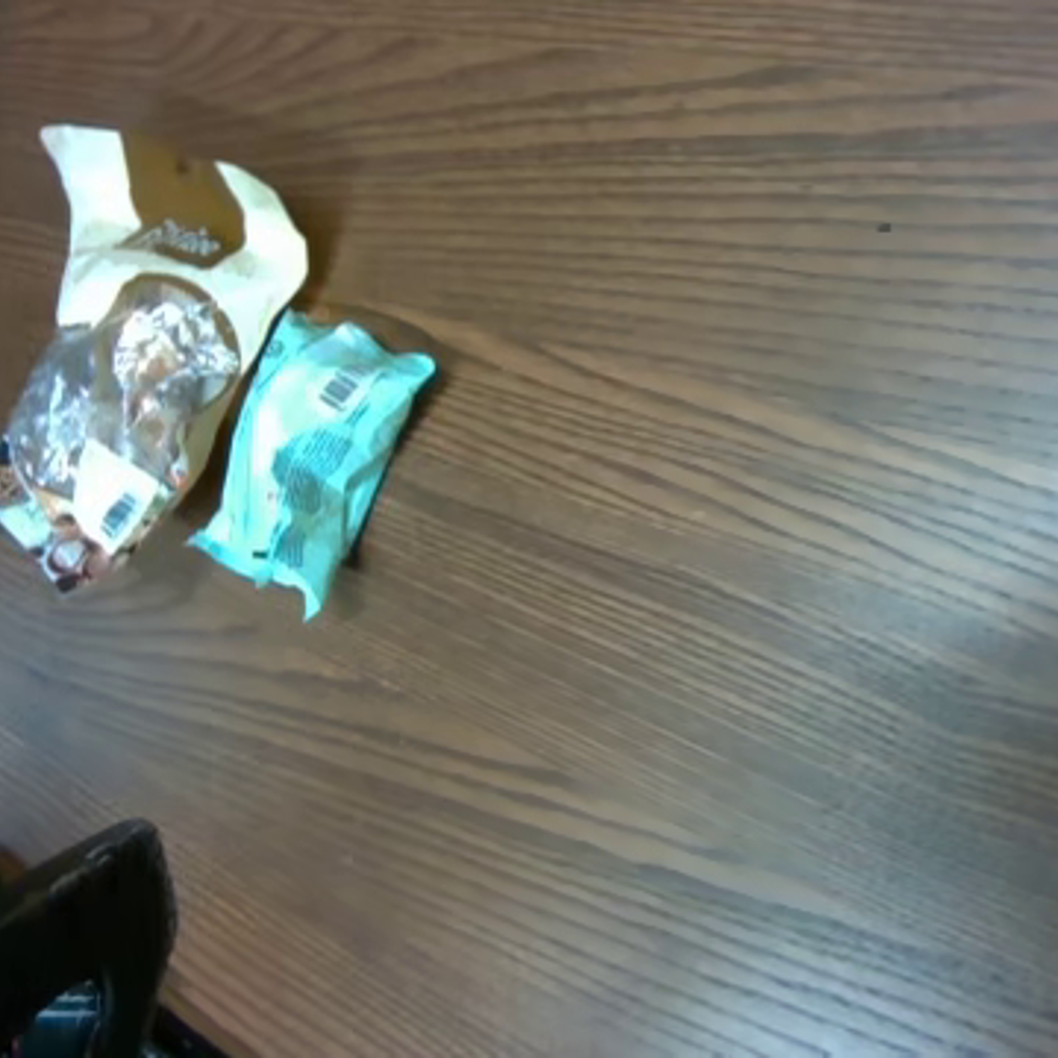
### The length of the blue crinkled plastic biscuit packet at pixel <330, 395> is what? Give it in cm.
It measures roughly 12.0 cm.

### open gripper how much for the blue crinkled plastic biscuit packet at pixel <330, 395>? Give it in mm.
Roughly 63 mm.

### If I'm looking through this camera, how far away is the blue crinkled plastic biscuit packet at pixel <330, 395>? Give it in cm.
It's roughly 39.9 cm from the lens.

